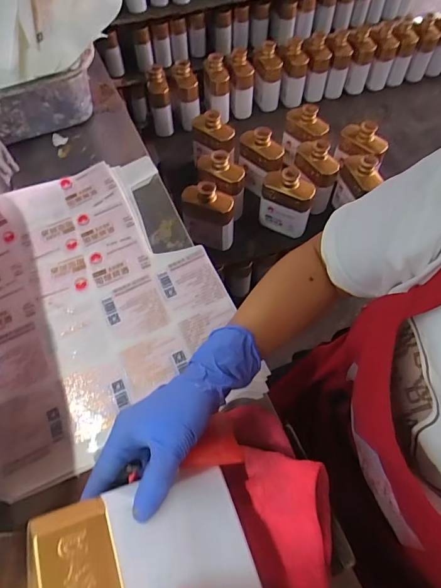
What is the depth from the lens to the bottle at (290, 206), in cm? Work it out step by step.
Edges: (291, 165), (291, 238)
Real span across the view ≈ 16.4 cm
Apparent span = 238 - 165 = 73 px
Focal length ≈ 400 px
Distance from the camera = focal length × real span / apparent span = 400 × 16.4 / 73 = 89.9 cm
